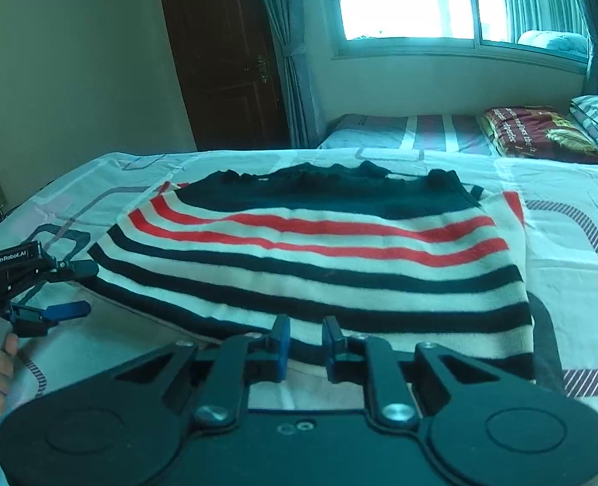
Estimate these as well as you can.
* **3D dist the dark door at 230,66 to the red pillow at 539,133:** 183 cm
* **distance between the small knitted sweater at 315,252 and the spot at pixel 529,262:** 20 cm
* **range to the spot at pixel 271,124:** 201 cm
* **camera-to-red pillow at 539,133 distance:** 93 cm
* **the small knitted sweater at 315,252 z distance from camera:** 28 cm
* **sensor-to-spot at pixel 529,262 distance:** 23 cm
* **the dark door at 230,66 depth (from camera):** 184 cm
